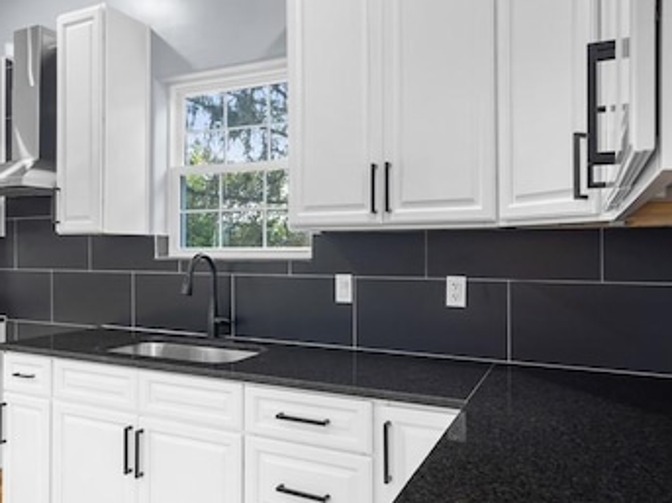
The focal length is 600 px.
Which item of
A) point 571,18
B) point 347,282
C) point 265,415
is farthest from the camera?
point 347,282

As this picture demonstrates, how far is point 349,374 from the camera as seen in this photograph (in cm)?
198

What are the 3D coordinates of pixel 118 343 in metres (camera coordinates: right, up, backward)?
(-0.94, -0.40, -2.51)

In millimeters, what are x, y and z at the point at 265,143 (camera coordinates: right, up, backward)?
(-335, 500, -2777)

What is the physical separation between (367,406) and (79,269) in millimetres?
1955

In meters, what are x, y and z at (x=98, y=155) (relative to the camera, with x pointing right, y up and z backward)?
(-1.10, 0.45, -2.69)

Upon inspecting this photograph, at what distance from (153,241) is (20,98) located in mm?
1016

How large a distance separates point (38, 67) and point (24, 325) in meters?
1.42

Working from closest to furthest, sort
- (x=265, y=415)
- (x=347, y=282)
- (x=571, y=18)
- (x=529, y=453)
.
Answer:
1. (x=529, y=453)
2. (x=571, y=18)
3. (x=265, y=415)
4. (x=347, y=282)

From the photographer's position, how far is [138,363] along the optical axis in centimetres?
213

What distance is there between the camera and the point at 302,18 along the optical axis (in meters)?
2.19

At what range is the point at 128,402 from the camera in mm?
2152

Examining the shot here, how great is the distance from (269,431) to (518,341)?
95 cm

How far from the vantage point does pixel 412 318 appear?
238 centimetres

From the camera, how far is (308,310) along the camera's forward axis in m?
2.55

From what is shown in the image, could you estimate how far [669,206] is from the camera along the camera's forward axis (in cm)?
114

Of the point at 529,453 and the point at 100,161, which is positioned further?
the point at 100,161

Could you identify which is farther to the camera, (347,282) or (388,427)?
(347,282)

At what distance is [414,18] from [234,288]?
1357 millimetres

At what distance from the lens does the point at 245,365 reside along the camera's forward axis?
2.11 meters

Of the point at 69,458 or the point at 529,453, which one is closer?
the point at 529,453

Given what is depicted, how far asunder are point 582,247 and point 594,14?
44.9 inches

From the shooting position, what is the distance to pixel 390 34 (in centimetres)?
205
